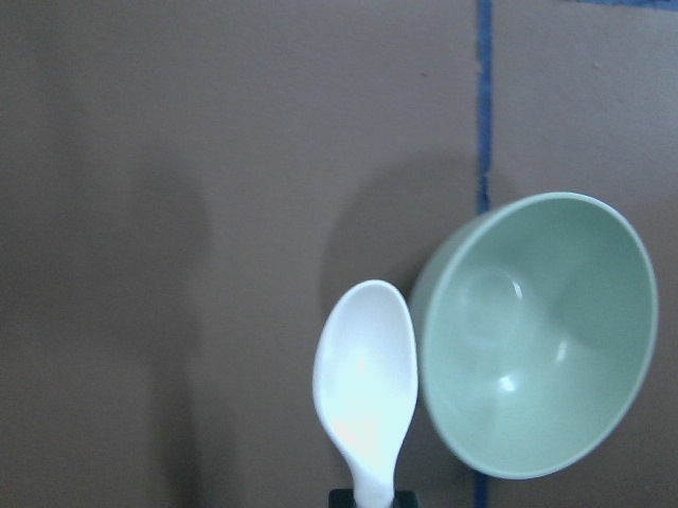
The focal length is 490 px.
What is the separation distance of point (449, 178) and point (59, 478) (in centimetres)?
23.1

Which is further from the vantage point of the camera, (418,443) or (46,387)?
(418,443)

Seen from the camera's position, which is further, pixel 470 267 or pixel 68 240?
pixel 470 267

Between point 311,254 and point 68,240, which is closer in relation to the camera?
point 68,240

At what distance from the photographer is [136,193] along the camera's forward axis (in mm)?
211

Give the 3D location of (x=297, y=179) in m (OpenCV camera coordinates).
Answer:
(-0.020, -0.037, 0.235)

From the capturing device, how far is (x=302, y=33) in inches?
9.05

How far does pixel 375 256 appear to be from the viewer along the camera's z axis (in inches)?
9.91

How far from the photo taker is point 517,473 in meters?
0.230

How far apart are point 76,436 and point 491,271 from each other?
0.212 metres

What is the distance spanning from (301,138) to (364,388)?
13.1 centimetres

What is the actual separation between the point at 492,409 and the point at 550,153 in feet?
0.486

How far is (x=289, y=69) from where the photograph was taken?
22.9 cm

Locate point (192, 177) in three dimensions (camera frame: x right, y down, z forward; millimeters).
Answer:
(-65, -35, 218)

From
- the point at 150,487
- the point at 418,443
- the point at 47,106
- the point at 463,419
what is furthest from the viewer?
the point at 418,443

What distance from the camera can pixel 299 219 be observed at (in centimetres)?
23.7

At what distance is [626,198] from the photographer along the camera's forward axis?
12.09 inches

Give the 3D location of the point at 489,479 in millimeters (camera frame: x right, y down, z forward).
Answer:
(88, 131, 289)

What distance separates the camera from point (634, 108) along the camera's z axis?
0.995ft

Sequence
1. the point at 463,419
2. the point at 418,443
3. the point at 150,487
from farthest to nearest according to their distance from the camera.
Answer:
the point at 418,443, the point at 463,419, the point at 150,487

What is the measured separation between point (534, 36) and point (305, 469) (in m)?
0.263

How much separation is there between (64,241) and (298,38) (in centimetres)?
13.7

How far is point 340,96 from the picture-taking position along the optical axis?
23.9 centimetres
